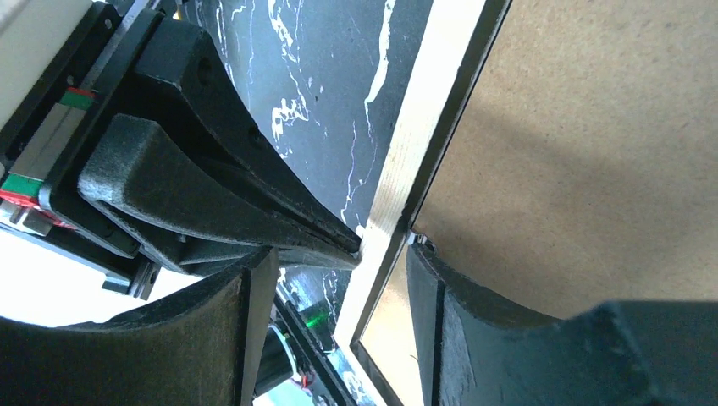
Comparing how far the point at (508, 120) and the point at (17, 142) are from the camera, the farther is the point at (508, 120).
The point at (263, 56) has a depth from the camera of 9.4 inches.
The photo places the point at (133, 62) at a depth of 3.6 inches.
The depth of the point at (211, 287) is 3.7 inches.
